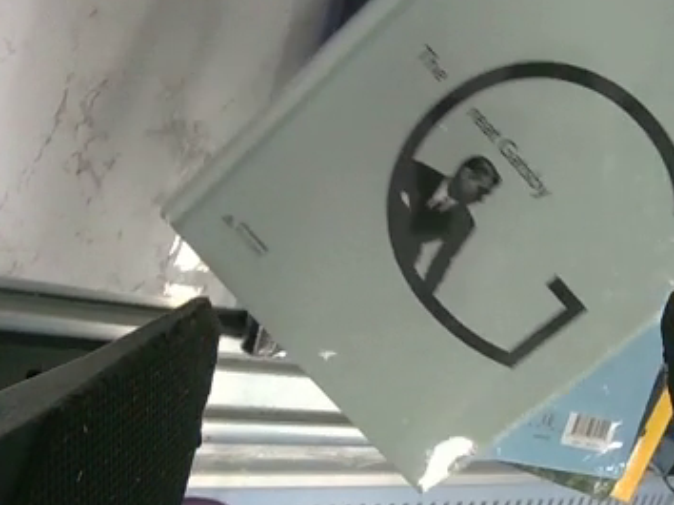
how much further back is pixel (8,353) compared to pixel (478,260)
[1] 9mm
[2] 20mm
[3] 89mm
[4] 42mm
3
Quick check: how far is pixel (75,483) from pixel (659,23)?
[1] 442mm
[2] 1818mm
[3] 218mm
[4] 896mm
3
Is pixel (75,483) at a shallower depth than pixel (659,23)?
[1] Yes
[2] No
1
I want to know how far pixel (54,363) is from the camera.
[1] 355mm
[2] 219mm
1
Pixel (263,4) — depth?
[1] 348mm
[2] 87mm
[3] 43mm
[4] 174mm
1
